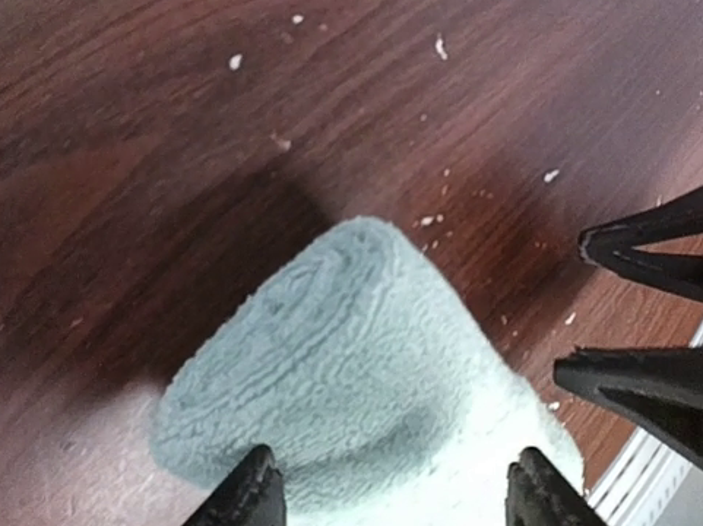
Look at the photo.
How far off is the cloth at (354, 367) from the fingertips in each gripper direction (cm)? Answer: left 0.9 cm, up 1.7 cm, forward 1.5 cm
